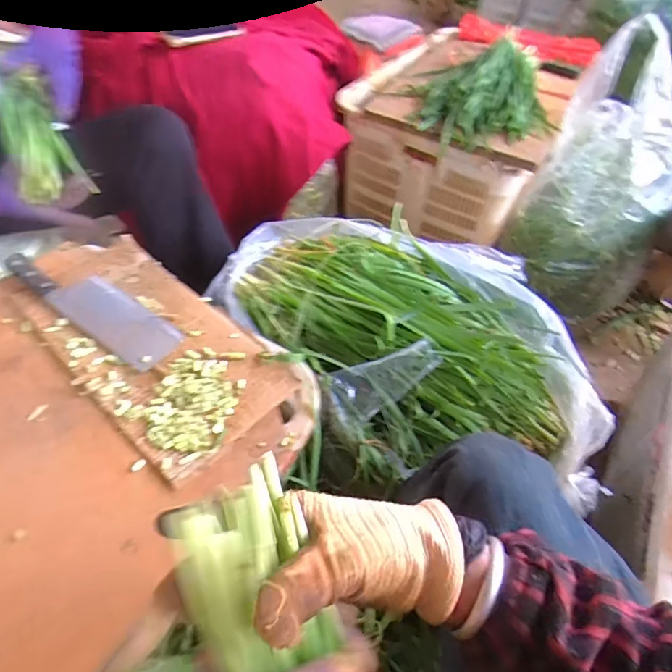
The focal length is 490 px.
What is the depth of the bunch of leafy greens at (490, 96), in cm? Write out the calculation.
Edges: (412, 118), (538, 87)
Physical span ~ 26.3 cm
Apparent span = sqrt((538 - 412)**2 + (118 - 87)**2) = 130 px
Depth = focal length * physical span / apparent span = 490 * 26.3 / 130 = 99.1 cm
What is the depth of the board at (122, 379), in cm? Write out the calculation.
Edges: (60, 244), (238, 440)
Physical span ~ 32.3 cm
Apparent span = sqrt((238 - 60)**2 + (440 - 244)**2) = 265 px
Depth = focal length * physical span / apparent span = 490 * 32.3 / 265 = 59.7 cm
